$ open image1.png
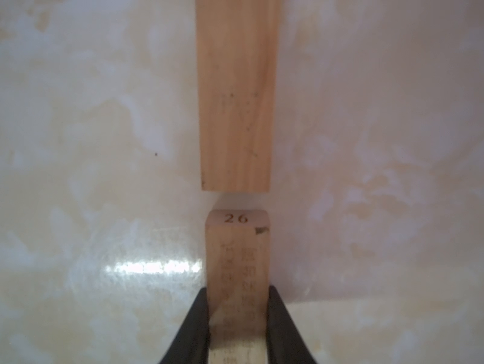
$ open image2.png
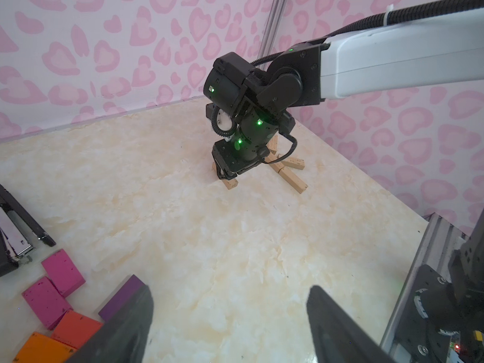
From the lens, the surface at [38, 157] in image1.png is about 8 centimeters away.
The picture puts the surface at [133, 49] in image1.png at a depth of 7 centimeters.
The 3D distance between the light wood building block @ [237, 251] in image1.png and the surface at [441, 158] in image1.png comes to 8 centimeters.
